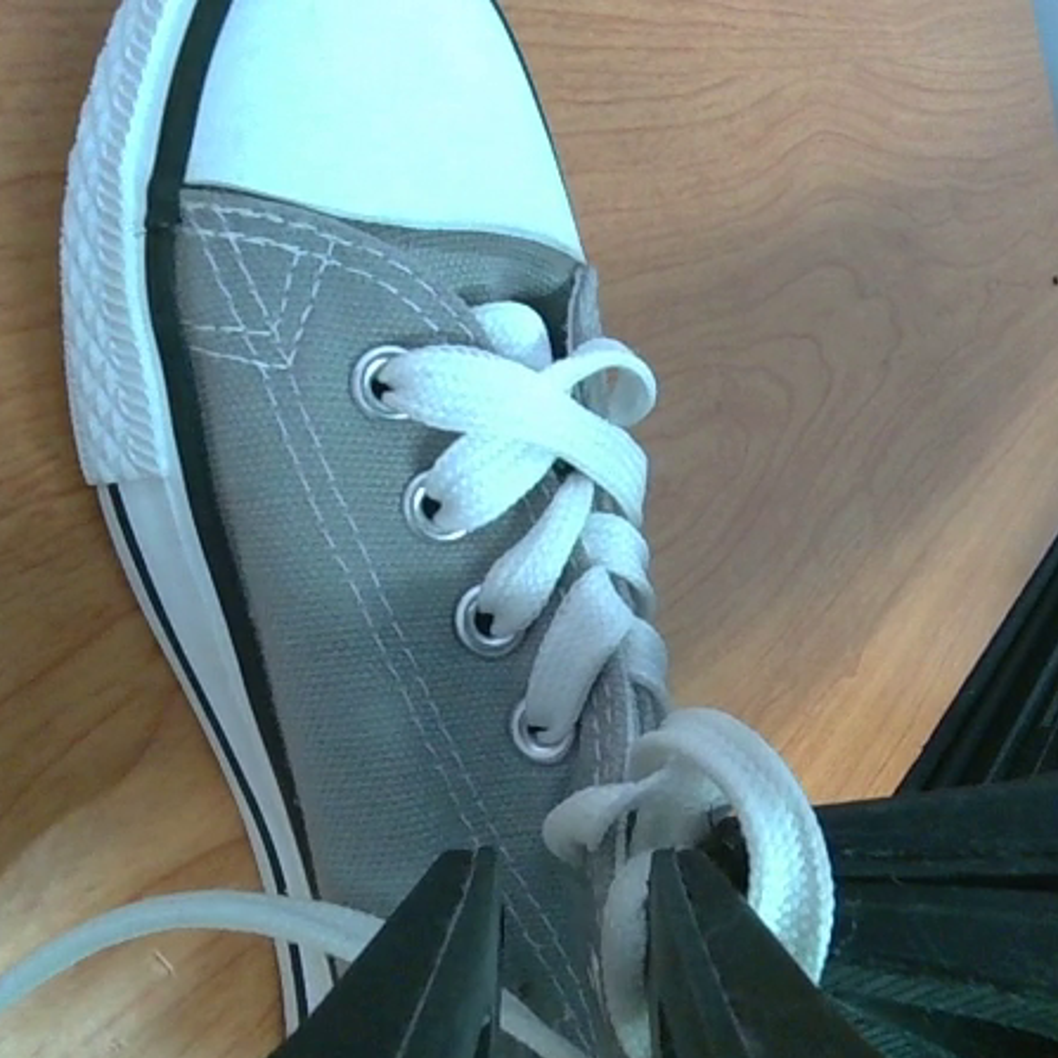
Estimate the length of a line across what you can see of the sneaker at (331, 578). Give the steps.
True span ≈ 7.0 cm
Edges: (164, 648), (639, 452)
Span in pixels = √((639 - 164)² + (648 - 452)²) = 514 px
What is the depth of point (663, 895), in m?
0.083
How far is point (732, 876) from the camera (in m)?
0.097
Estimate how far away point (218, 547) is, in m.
0.115
